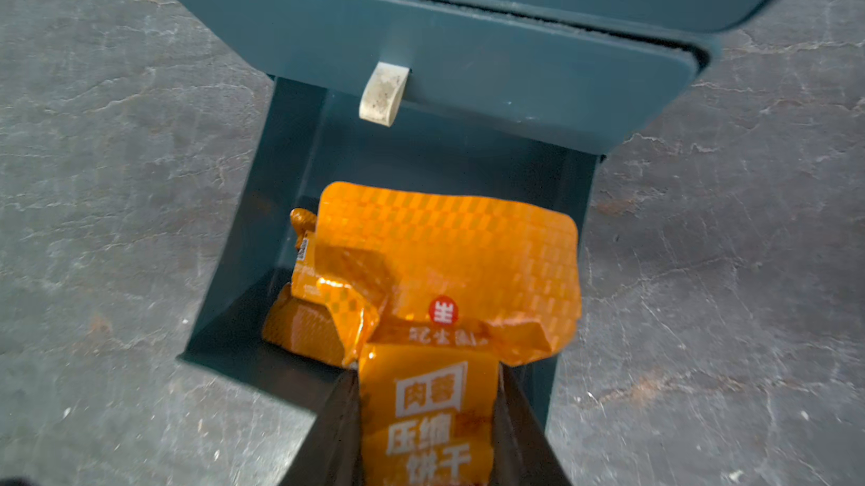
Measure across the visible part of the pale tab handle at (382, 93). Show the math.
Physical span ≈ 2.4 cm
Endpoints: (373, 122), (392, 65)
Span in the image = √((392 - 373)² + (122 - 65)²) = 60 px
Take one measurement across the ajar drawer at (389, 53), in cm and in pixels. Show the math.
Physical span ≈ 18.6 cm
Endpoints: (198, 17), (665, 105)
Span in the image = √((665 - 198)² + (105 - 17)²) = 475 px
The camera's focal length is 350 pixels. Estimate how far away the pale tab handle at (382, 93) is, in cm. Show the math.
Distance = focal length × physical span / span in the image = 350 × 2.4 / 60 = 14.0 cm
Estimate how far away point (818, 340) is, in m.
0.196
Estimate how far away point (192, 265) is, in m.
0.269
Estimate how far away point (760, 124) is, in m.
0.224
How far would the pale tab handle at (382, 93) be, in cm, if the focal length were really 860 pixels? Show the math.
Distance = focal length × physical span / span in the image = 860 × 2.4 / 60 = 34.4 cm
